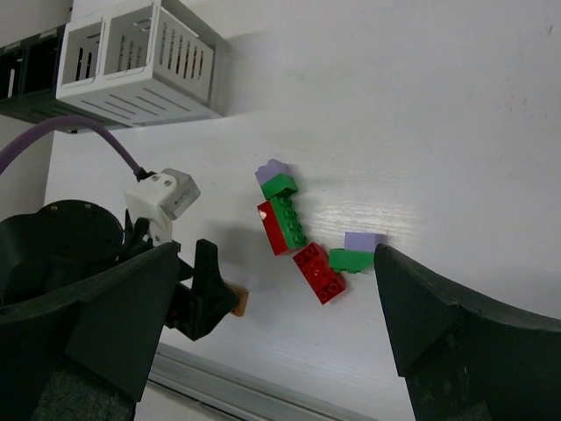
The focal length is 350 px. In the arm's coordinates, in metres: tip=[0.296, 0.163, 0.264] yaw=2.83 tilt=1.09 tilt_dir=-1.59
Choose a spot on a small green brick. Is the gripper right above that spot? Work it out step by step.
Small green brick: at (349, 260)
Spot straight below the gripper: (397, 256)
Gap right in the picture ≈ -0.041 m
Gap up in the picture ≈ -0.005 m
Picture right, in the arm's axes = (cos(yaw), sin(yaw)) = (cos(2.83), sin(2.83)) = (-0.952, 0.307)
Picture up, in the arm's axes = (-sin(yaw), cos(yaw)) = (-0.307, -0.952)
Move = gap right · picture right + gap up · picture up = -0.041 · (-0.952, 0.307) + (-0.005) · (-0.307, -0.952) = (0.041, -0.008) m
New position = tip + move = (0.296, 0.163) + (0.041, -0.008) = (0.337, 0.155) m
Length of the move = √(0.041² + (-0.008)²) = 0.042 m
Lined up (within 0.02 m)? 0.042 ≥ 0.02, so no
